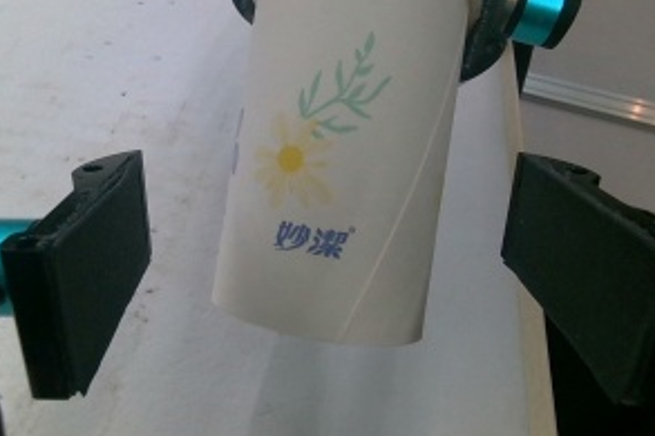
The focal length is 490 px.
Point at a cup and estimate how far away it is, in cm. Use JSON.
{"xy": [336, 150], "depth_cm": 10.0}
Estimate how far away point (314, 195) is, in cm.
10.0
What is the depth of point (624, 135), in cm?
104.7
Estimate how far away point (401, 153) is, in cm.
10.1
